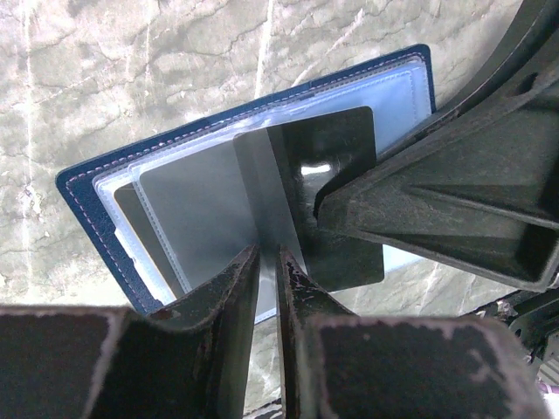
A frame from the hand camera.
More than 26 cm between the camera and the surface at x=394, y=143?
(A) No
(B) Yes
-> A
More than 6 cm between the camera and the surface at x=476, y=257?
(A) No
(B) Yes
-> B
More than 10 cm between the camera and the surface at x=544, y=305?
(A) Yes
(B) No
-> A
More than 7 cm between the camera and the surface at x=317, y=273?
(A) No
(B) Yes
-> B
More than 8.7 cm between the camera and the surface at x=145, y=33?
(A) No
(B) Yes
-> B
